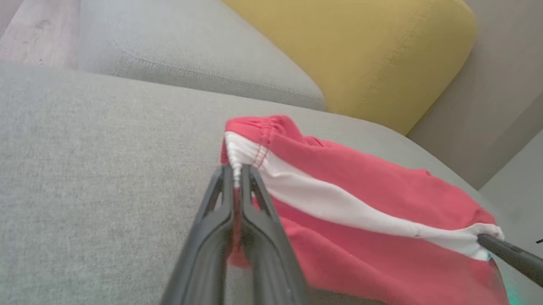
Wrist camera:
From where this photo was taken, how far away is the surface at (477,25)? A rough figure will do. It's 86cm away.
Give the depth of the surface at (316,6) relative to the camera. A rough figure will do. I'd estimate 91cm.
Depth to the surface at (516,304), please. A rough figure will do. 30cm.
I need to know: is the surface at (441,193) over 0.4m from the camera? no
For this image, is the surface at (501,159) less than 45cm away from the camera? no
